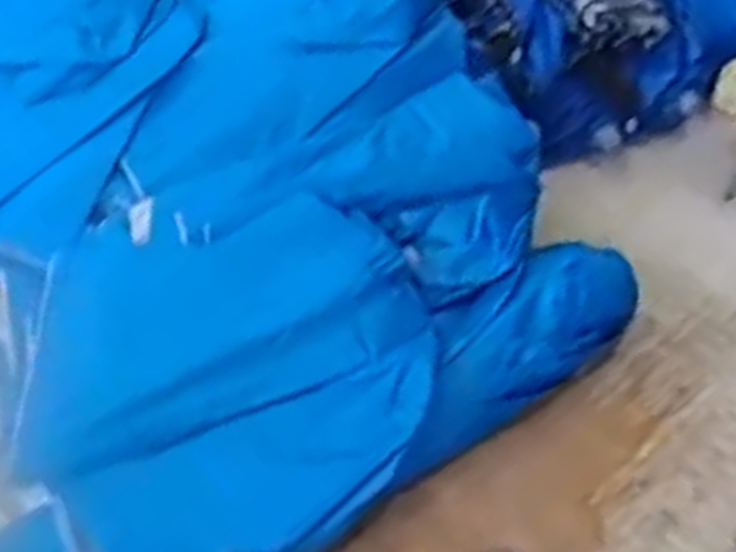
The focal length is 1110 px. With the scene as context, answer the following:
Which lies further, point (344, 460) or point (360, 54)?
point (360, 54)

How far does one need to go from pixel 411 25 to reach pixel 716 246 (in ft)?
0.933

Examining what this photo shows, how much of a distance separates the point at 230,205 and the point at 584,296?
0.790ft

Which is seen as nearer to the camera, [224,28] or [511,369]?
[511,369]

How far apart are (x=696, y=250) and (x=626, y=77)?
6.21 inches

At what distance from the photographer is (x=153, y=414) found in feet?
2.326

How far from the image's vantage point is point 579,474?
0.772m

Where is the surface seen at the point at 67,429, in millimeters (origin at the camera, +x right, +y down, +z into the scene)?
(-189, 97, 688)

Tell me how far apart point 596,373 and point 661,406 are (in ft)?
0.147

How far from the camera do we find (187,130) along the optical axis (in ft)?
2.547

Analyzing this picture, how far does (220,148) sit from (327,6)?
13.1cm

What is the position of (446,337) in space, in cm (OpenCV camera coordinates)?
(4.9, 3.9, 76.3)

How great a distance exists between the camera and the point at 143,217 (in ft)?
2.457

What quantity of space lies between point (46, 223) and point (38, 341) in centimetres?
9.0

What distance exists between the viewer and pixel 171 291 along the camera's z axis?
73.2 cm

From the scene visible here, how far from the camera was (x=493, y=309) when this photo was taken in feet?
2.526

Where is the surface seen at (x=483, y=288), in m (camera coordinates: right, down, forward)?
(0.076, 0.007, 0.779)

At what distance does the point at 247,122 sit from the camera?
2.554ft

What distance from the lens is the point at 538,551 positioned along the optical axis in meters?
0.734

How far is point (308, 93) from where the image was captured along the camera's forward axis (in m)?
0.782
